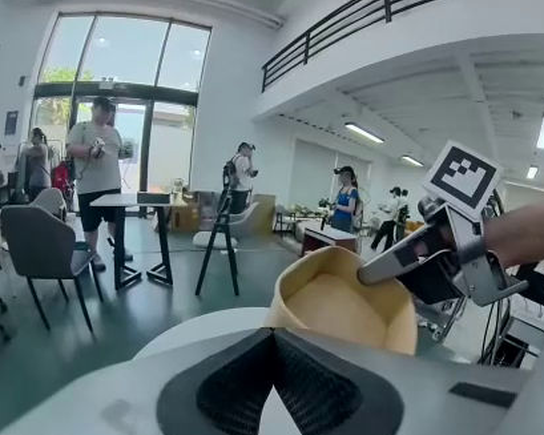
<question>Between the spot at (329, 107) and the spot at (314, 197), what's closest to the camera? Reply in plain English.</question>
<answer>Depth-wise, of the spot at (329, 107) and the spot at (314, 197), the nearer is the spot at (329, 107).</answer>
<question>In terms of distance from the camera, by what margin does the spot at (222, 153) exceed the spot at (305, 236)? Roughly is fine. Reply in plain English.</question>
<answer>The depth gap between the spot at (305, 236) and the farther spot at (222, 153) is 1.5 metres.</answer>
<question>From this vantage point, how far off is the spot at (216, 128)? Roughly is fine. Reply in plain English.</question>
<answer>Along the camera's viewing axis, the spot at (216, 128) is 4.0 metres out.</answer>
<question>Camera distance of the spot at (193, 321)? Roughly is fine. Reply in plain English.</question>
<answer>From where the picture was taken, the spot at (193, 321) is about 0.4 metres away.</answer>
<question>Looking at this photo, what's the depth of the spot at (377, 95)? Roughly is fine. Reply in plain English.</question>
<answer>Relative to the camera, the spot at (377, 95) sits at a depth of 2.8 metres.</answer>
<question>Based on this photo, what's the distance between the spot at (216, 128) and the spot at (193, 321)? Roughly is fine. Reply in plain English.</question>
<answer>From the spot at (216, 128) to the spot at (193, 321) it is 4.3 metres.</answer>
